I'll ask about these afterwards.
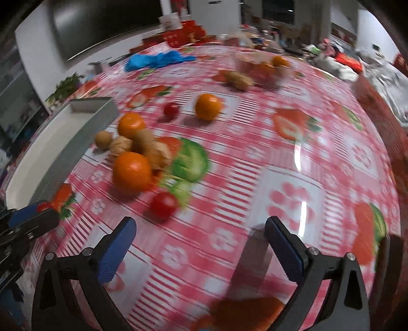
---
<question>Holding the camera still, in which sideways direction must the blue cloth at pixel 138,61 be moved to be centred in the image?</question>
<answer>right</answer>
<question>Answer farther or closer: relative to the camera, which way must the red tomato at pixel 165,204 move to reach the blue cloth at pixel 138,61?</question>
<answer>farther</answer>
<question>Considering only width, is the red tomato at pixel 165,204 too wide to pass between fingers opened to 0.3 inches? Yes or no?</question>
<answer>yes</answer>
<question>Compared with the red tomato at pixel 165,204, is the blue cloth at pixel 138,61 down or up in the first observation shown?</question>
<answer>up</answer>
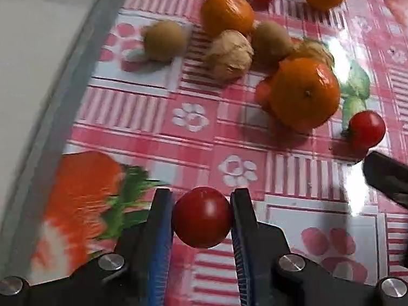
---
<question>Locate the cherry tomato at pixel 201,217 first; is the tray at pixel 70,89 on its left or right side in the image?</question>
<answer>left</answer>
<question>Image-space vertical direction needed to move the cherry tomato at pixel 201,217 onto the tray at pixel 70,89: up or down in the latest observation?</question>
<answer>up</answer>
